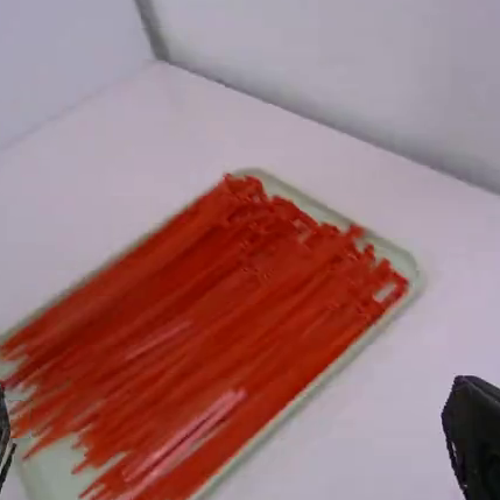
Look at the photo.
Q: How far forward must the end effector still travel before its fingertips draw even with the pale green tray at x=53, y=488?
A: ~0.165 metres.
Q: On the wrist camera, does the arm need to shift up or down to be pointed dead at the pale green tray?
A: Down.
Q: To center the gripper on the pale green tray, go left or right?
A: Left.
